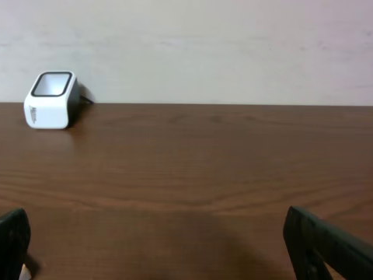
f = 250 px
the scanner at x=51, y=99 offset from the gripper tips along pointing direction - 15.3 in.
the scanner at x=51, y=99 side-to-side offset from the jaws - 7.7 in to the left.
